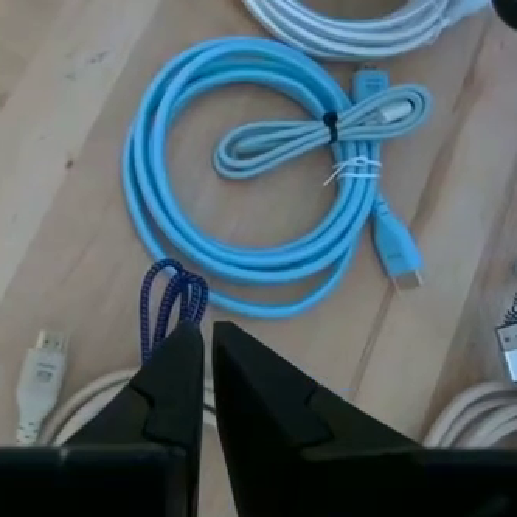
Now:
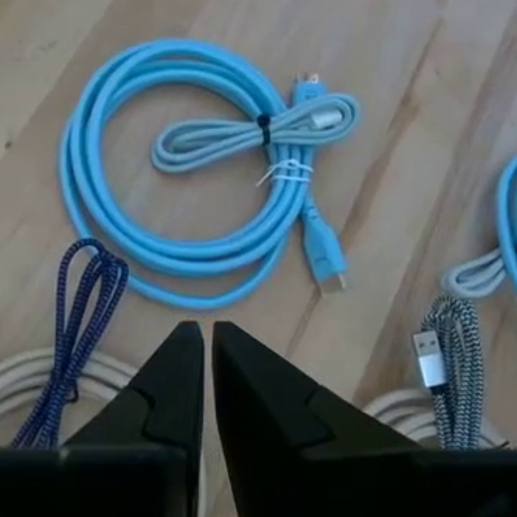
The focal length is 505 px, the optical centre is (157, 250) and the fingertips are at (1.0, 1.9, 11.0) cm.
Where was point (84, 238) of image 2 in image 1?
[160, 257]
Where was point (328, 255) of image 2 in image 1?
[402, 251]
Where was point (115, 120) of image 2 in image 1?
[176, 128]
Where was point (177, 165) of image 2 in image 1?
[243, 171]
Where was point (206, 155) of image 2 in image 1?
[272, 158]
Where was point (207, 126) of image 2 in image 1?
[271, 128]
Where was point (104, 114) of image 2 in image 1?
[167, 122]
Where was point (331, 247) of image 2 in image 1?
[405, 243]
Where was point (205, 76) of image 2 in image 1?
[268, 76]
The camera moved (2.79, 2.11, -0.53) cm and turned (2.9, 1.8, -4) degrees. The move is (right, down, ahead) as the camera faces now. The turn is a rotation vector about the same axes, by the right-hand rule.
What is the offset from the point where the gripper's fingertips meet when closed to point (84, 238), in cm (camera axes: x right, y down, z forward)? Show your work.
In image 1: (160, 257)
Lens distortion: small
Without the rotation = (160, 257) rotated by (-2.9, -1.8, 4) degrees = (143, 282)
Disparity in x = 143 - 84 = 59 px
Pixels from centre = 143 - 157 = -14 px
Depth = (focal length * move right - pixels from centre * move ahead) / disparity = (505 * 2.79 - (-14) * (-0.53)) / 59 = (1408.95 - 7.42) / 59 = 1401.53 / 59 = 23.8 cm
Right of the camera = (x - centre x) * depth / focal length = (84 - 157) * 23.8 / 505 = -3.4 cm
Down from the camera = (y - centre y) * depth / focal length = (238 - 250) * 23.8 / 505 = -0.6 cm
From the fingertips = (right, down, depth) - fingertips = (-3.4, -0.6, 23.8) - (1.0, 1.9, 11.0) = (-4.4, -2.5, 12.8) cm
Would closing now pinch that exact spot? no
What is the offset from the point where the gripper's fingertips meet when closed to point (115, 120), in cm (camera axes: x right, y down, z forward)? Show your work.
In image 1: (176, 128)
Lens distortion: small
Without the rotation = (176, 128) rotated by (-2.9, -1.8, 4) degrees = (167, 156)
Disparity in x = 167 - 115 = 52 px
Pixels from centre = 167 - 157 = 10 px
Depth = (focal length * move right - pixels from centre * move ahead) / disparity = (505 * 2.79 - 10 * (-0.53)) / 52 = (1408.95 - (-5.3)) / 52 = 1414.25 / 52 = 27.2 cm
Right of the camera = (x - centre x) * depth / focal length = (115 - 157) * 27.2 / 505 = -2.3 cm
Down from the camera = (y - centre y) * depth / focal length = (120 - 250) * 27.2 / 505 = -7.0 cm
From the fingertips = (right, down, depth) - fingertips = (-2.3, -7.0, 27.2) - (1.0, 1.9, 11.0) = (-3.3, -8.9, 16.2) cm
Would closing now pinch that exact spot? no
